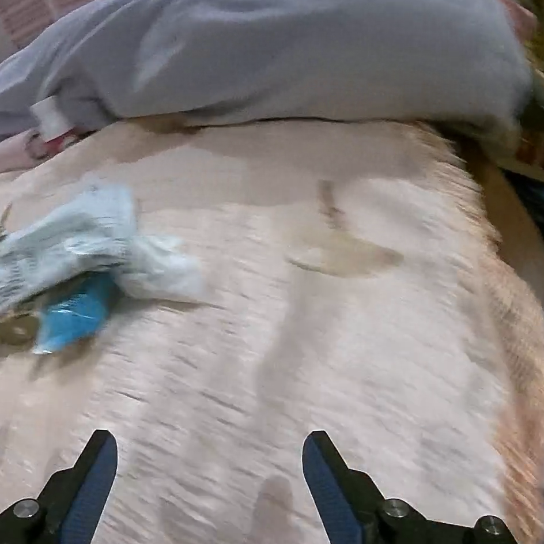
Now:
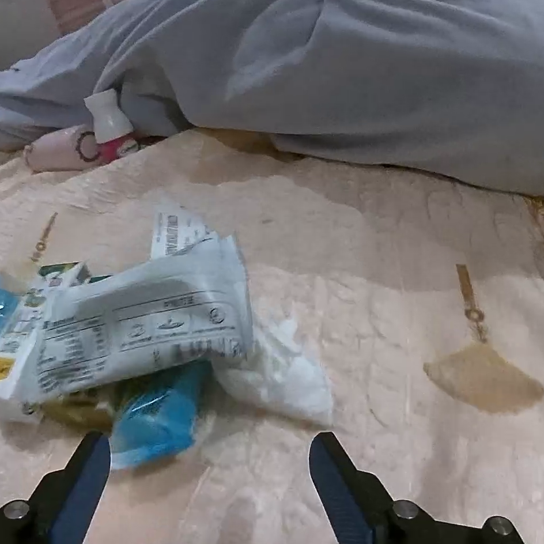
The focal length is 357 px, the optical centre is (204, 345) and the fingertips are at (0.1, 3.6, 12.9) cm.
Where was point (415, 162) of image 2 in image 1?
[284, 111]
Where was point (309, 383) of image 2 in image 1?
[182, 273]
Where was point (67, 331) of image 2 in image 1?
[9, 261]
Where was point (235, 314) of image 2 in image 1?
[124, 231]
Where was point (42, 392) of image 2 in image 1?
out of view
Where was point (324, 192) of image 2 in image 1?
[216, 150]
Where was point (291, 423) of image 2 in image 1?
[170, 304]
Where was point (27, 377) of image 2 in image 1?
out of view
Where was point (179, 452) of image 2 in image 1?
[89, 335]
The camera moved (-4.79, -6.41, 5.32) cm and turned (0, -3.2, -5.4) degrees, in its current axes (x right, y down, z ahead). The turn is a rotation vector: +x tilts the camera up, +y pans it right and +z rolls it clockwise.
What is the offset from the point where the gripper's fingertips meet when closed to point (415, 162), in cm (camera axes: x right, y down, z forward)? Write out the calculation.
Same point in image 1: (284, 111)
Lens distortion: too large to triangulate
Depth by eye ~ 19.3 cm
Right of the camera ~ 14.9 cm
Down from the camera ~ -12.9 cm
From the fingertips = (right, down, depth) - fingertips = (14.9, -12.9, 19.3) - (0.1, 3.6, 12.9) = (14.8, -16.5, 6.4) cm
Between the fingers? no
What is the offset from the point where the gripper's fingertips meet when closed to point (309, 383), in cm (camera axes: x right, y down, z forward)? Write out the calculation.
Same point in image 1: (182, 273)
Lens distortion: small
Without the rotation = (182, 273) rotated by (0, 3.2, 5.4) degrees = (209, 272)
Shift in y = 272 - 383 = -111 px
Pixels from centre = 272 - 345 = -73 px
Depth = (focal length * move down - pixels from centre * move ahead) / shift = (357 * (-6.41) - (-73) * 5.32) / (-111) = (-2288.37 - (-388.36)) / (-111) = -1900.01 / (-111) = 17.1 cm
Right of the camera ~ 5.2 cm
Down from the camera ~ 1.9 cm
From the fingertips = (right, down, depth) - fingertips = (5.2, 1.9, 17.1) - (0.1, 3.6, 12.9) = (5.1, -1.7, 4.2) cm
Between the fingers? no
